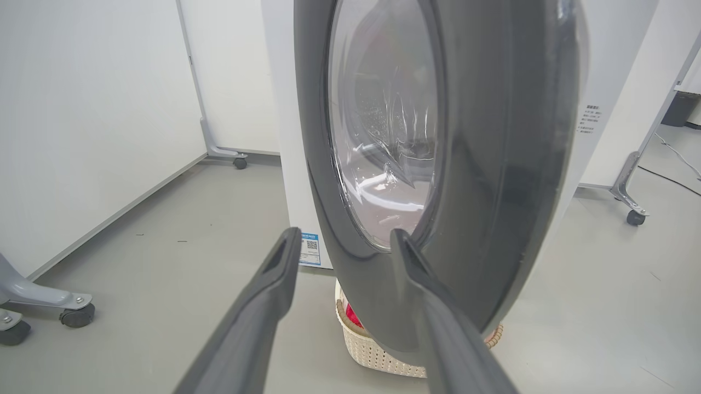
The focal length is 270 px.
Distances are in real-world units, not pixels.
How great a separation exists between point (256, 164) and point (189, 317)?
2.878 ft

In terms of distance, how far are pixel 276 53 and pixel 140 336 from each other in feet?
2.056

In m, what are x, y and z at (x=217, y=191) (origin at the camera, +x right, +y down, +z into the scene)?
(-0.546, -0.003, 1.096)

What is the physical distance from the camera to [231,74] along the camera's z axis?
1.052 metres

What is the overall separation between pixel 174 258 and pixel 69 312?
9.64 inches

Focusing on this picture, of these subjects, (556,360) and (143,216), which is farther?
(143,216)

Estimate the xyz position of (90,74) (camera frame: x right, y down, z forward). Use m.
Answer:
(-0.703, -0.322, 0.685)

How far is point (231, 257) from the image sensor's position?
2.480ft

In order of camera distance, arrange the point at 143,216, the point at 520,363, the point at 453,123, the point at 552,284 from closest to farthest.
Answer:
the point at 453,123 < the point at 520,363 < the point at 552,284 < the point at 143,216

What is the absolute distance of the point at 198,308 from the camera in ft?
1.994

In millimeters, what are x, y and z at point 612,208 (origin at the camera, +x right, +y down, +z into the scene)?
(1046, 61, 1036)

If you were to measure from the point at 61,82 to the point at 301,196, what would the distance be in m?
0.678

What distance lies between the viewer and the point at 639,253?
797 millimetres

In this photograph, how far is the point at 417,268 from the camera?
86mm

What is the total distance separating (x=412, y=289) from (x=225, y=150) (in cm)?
135.6

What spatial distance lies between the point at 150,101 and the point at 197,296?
2.258ft

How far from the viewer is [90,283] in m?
0.661

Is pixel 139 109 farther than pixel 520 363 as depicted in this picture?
Yes

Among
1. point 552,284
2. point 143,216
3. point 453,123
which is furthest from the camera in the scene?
point 143,216

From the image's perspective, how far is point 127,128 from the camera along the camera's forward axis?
0.821 meters

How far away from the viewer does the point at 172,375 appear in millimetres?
478

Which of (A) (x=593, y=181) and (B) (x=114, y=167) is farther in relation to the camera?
(A) (x=593, y=181)

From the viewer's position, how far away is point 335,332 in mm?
553
